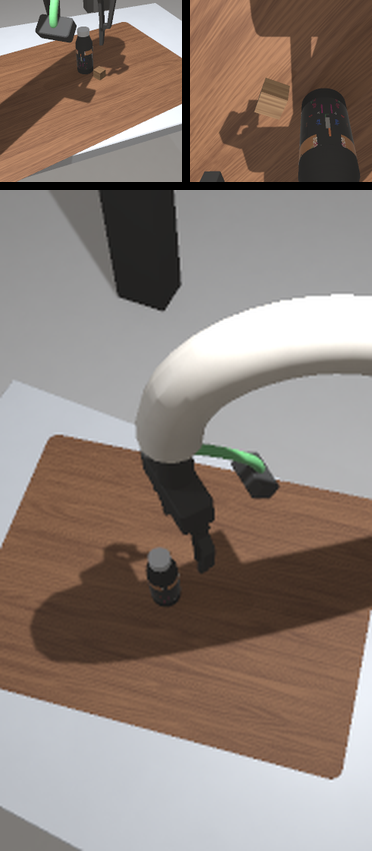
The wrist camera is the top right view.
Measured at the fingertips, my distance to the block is 9.8 cm.
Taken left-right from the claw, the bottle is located 0.9 cm right.
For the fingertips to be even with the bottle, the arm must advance 2.4 cm.
